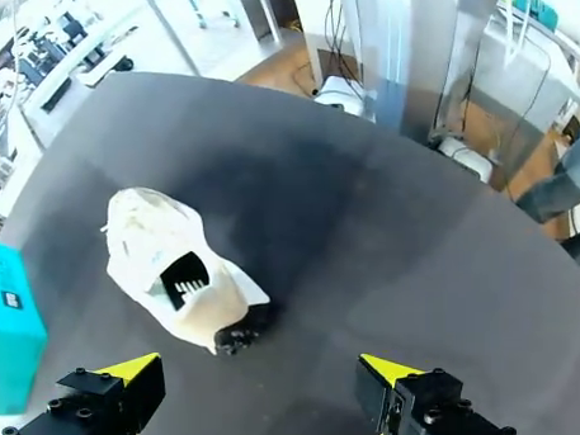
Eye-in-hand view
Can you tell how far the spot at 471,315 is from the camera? 24.5 cm
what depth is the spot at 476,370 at 21.5 cm
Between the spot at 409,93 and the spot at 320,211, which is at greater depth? The spot at 409,93
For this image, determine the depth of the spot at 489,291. 25.0 cm
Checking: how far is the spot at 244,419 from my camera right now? 23.9 cm
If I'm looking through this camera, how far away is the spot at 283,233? 33.0 cm
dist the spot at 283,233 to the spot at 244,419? 23.0 cm
